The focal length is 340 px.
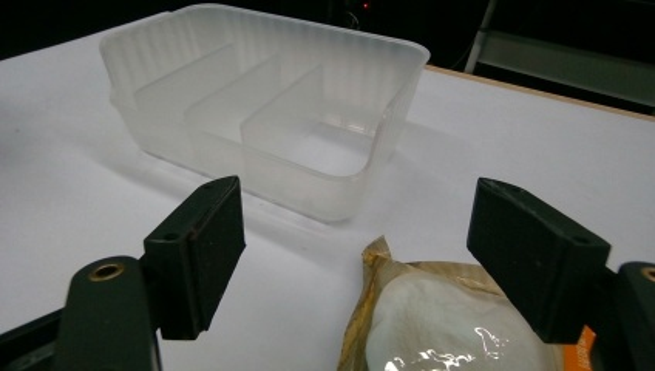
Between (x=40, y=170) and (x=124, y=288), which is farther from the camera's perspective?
(x=40, y=170)

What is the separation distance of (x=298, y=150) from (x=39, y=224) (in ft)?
0.664

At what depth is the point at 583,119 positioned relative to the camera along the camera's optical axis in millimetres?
378

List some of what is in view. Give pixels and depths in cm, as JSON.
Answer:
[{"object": "container", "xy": [263, 108], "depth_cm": 24.0}, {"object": "packet", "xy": [433, 325], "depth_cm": 15.7}]

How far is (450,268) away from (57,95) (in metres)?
0.437

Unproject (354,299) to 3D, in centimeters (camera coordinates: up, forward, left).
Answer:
(-7.0, 20.5, -1.7)

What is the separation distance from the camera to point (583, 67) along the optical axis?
147.4 cm

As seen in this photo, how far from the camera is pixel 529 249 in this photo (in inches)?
2.96

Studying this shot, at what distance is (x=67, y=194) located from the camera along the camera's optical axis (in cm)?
26.0

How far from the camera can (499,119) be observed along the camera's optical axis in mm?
367

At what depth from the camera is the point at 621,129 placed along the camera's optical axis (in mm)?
367

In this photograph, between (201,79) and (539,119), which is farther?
(539,119)

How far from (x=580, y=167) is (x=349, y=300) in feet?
0.854

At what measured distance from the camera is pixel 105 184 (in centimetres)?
26.9

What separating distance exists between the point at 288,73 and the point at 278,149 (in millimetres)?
89

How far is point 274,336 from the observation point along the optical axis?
0.614ft

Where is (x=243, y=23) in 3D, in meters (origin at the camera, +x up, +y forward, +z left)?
(0.157, 0.325, 0.081)

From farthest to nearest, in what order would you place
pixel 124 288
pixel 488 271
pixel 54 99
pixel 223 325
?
pixel 54 99 > pixel 223 325 > pixel 488 271 > pixel 124 288
